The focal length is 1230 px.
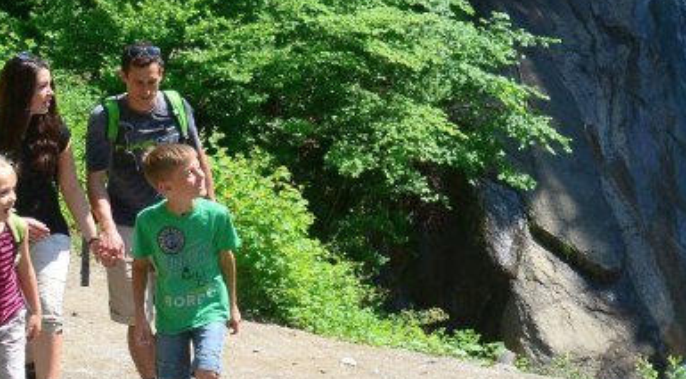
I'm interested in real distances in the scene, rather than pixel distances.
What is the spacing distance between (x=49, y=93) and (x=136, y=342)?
1259 millimetres

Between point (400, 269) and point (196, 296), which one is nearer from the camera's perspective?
point (196, 296)

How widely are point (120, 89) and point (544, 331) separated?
19.7 feet

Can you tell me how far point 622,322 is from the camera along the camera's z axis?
53.4ft

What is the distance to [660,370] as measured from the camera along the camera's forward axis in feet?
52.4

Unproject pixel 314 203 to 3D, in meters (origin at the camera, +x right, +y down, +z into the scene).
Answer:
(-0.32, 0.16, 14.19)

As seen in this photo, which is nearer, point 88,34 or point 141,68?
point 141,68

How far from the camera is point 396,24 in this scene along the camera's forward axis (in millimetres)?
13808

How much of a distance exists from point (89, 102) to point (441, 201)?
463 centimetres

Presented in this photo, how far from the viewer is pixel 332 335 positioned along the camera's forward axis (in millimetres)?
10083

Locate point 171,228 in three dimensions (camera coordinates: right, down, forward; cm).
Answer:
(-74, 17, 542)

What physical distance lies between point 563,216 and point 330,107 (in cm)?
460

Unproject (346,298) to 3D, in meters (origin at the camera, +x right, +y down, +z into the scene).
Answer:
(0.04, 0.98, 11.17)

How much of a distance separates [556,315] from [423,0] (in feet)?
14.4

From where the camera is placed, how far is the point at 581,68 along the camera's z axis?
1994 centimetres

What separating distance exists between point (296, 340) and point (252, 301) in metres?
1.06

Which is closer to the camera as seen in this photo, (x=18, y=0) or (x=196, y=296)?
(x=196, y=296)

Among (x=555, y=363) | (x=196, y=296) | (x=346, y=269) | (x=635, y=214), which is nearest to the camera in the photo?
(x=196, y=296)

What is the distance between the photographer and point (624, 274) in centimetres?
1688

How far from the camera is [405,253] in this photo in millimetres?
15340

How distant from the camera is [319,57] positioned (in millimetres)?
13604

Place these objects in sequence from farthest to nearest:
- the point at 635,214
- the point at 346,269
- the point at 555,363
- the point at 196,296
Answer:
1. the point at 635,214
2. the point at 555,363
3. the point at 346,269
4. the point at 196,296

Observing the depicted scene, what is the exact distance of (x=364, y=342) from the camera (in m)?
10.1
